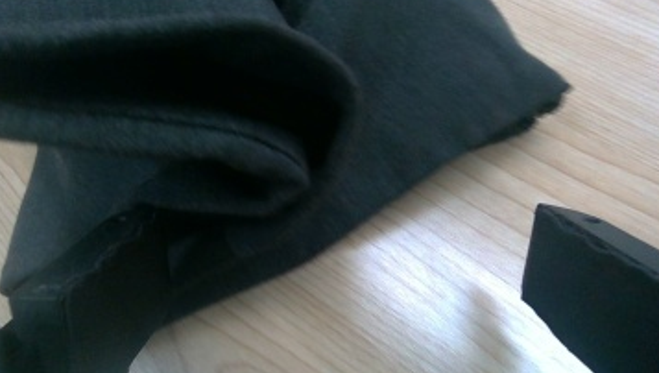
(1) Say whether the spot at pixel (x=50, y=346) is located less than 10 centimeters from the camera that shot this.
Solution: yes
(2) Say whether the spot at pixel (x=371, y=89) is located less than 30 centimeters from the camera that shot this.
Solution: yes
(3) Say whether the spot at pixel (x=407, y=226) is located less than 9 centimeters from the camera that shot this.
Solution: no
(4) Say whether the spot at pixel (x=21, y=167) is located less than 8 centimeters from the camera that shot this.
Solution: no
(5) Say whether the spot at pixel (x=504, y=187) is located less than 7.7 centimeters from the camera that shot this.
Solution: no
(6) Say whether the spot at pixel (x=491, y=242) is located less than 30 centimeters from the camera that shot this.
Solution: yes
